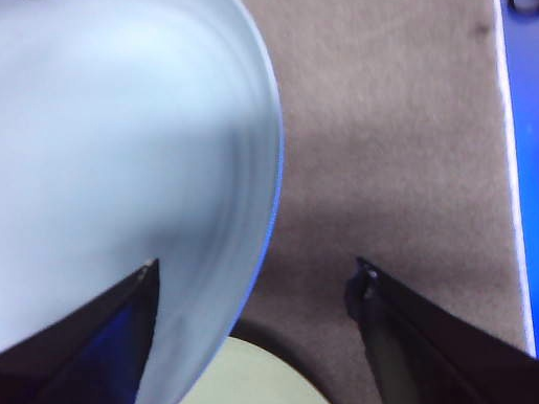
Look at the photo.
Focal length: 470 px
Prompt: The blue plate located at (x=70, y=137) — how far ahead of the fingertips along the approach axis?
a. 0.105 m
b. 0.049 m
Response: a.

Prompt: In the approach direction, what's the distance between the fingertips and the green plate located at (x=260, y=393)?
a. 0.264 m
b. 0.122 m
Response: b.

Prompt: You're looking through the wrist camera. How would you move to aim straight at the blue plate located at (x=70, y=137)?
a. left 0.086 m / up 0.013 m
b. right 0.086 m / up 0.013 m
Response: a.

Prompt: In the wrist camera, up or down from the end effector centerline, how far is the green plate located at (x=260, y=393)?
a. down 0.153 m
b. up 0.153 m
Response: a.

